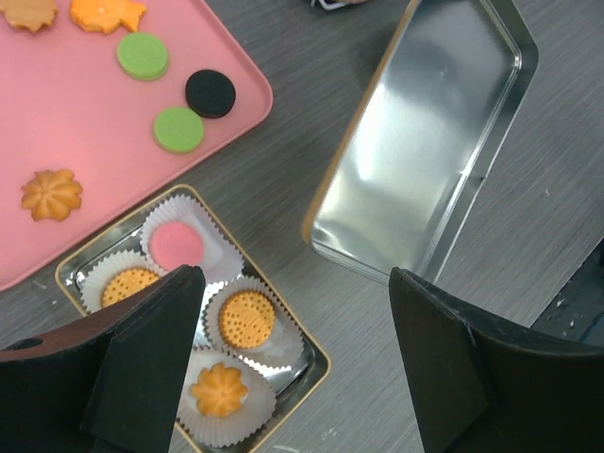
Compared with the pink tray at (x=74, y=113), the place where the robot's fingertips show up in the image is lower.
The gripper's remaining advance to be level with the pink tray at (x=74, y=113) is 19.9 centimeters.
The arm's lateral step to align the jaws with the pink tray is 19.2 centimeters left.
